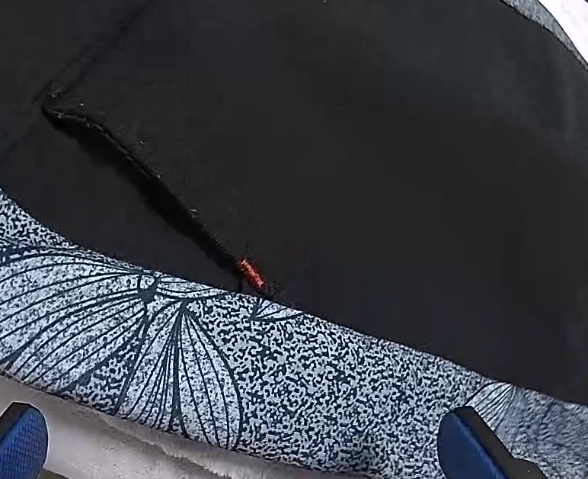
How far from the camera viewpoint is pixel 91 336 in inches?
3.97

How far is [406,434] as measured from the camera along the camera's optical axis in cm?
13.5

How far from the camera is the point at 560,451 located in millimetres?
167

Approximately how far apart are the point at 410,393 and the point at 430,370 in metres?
0.012

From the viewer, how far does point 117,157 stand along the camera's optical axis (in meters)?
0.121

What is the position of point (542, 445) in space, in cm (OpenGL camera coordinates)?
(10.6, -8.2, -16.2)

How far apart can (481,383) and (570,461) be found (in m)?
0.076

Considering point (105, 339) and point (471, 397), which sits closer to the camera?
point (105, 339)

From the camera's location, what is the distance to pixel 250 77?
0.145m

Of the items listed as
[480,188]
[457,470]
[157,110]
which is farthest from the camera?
[480,188]

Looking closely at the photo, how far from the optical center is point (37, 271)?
0.100 metres

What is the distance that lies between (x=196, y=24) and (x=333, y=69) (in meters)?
0.051

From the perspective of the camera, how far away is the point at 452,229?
167 millimetres

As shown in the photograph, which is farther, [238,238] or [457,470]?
[238,238]

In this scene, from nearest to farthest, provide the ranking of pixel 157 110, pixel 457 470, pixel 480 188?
pixel 457 470 < pixel 157 110 < pixel 480 188

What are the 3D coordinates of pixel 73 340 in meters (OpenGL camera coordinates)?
(-0.051, -0.023, -0.098)

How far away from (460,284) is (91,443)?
0.135m

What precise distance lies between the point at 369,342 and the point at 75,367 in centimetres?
8.4

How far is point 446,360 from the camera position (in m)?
0.151

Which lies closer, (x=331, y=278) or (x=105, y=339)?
(x=105, y=339)

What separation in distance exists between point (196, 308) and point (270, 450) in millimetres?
43

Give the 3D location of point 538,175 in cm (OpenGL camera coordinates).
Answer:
(11.8, 3.1, -20.2)

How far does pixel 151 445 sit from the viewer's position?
0.425 feet
